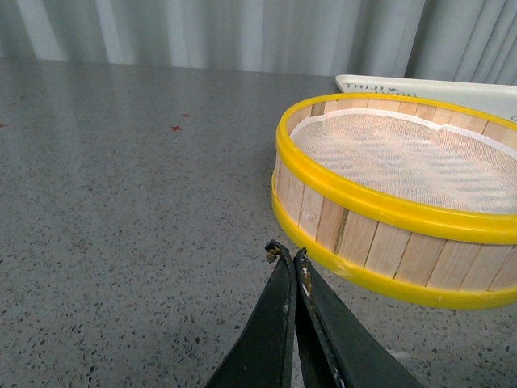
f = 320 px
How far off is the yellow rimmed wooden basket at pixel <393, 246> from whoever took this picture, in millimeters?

179 mm

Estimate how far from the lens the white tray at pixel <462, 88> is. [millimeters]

629 mm

